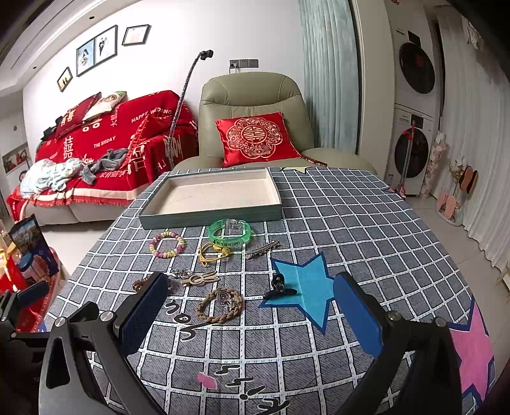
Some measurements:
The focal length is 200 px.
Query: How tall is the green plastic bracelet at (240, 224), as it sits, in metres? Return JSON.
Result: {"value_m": 0.022}
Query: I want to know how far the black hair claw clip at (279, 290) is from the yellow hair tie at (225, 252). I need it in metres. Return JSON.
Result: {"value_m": 0.110}
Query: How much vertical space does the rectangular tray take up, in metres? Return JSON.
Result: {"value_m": 0.036}
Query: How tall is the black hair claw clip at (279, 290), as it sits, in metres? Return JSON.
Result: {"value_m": 0.020}
